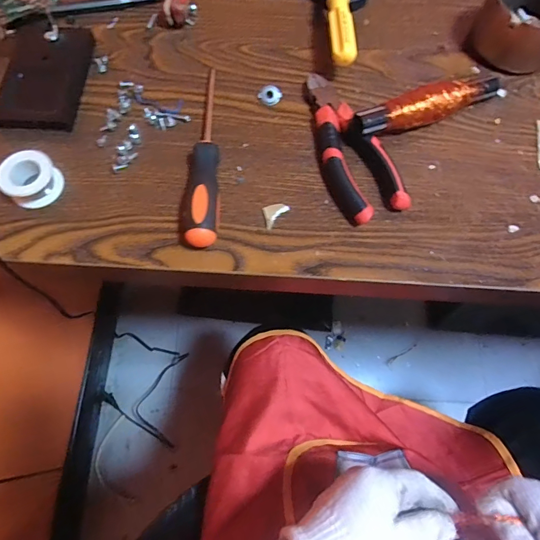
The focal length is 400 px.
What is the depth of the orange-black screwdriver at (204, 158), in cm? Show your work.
Edges: (212, 68), (198, 249)
Physical span across the view ≈ 15.7 cm
Apparent span = √((212 - 198)² + (249 - 68)²) = 182 px
Depth = focal length · physical span / apparent span = 400 · 15.7 / 182 = 34.5 cm
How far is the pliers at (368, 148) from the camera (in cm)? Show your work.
Edges: (306, 79), (373, 215)
Physical span across the view ≈ 13.5 cm
Apparent span = √((373 - 306)² + (215 - 79)²) = 152 px
Depth = focal length · physical span / apparent span = 400 · 13.5 / 152 = 35.5 cm
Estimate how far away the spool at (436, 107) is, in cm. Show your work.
Edges: (354, 129), (500, 80)
Physical span across the view ≈ 14.1 cm
Apparent span = √((500 - 354)² + (129 - 80)²) = 154 px
Depth = focal length · physical span / apparent span = 400 · 14.1 / 154 = 36.6 cm
